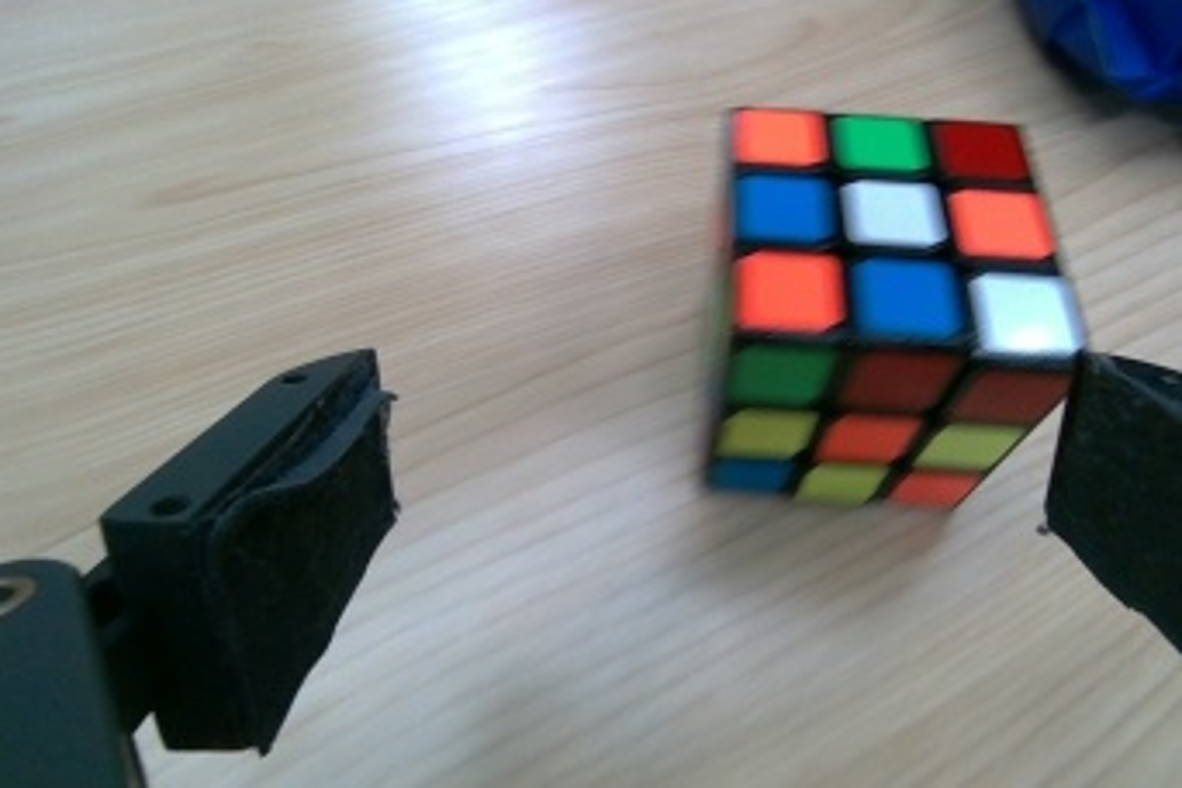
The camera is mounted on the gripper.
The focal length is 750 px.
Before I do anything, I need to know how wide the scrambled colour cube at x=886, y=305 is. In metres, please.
That'd be about 0.049 metres.

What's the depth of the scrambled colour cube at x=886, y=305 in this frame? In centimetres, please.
Looks like 10.7 centimetres.

